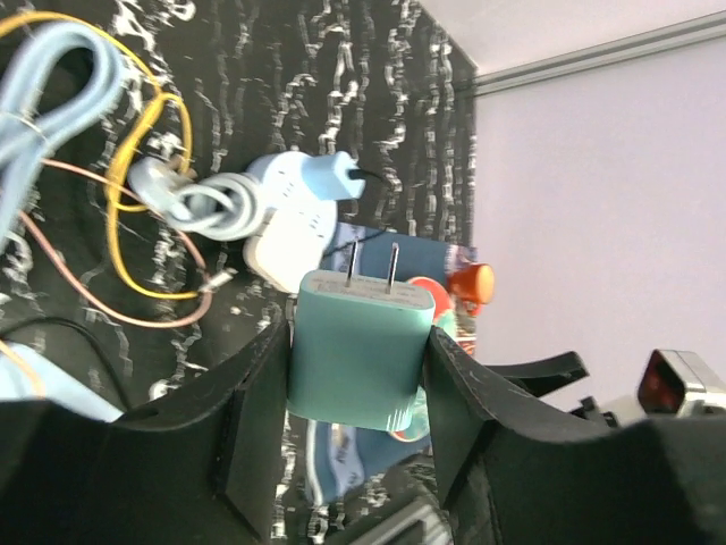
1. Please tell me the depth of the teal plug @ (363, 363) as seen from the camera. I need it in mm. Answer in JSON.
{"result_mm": 134}
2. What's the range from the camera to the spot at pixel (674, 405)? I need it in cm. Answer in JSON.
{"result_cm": 24.8}
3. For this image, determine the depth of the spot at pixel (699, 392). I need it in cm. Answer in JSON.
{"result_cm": 23.7}
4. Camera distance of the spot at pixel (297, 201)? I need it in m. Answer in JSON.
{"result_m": 0.408}
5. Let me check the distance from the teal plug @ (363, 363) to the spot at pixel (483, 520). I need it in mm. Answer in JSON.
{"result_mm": 62}
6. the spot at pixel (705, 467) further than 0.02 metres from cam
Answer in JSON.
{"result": true}
